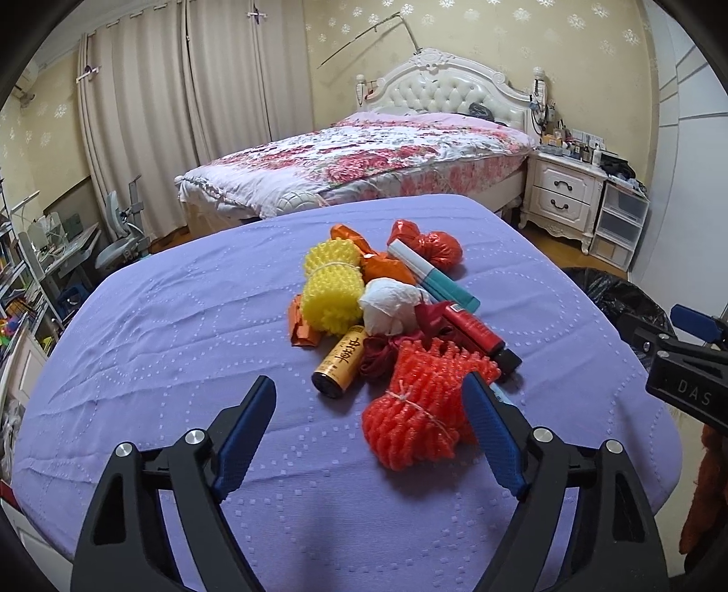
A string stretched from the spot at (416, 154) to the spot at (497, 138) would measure 76.5 centimeters.
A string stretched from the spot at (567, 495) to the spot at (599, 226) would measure 187.6 centimeters.
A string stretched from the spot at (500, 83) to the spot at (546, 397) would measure 229.9 centimeters.
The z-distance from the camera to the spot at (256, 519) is 11.4 centimeters.
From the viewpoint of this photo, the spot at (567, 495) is 10.3 centimeters away.
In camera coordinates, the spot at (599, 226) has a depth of 126.2 centimeters.
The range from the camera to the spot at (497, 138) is 118.3 centimeters.
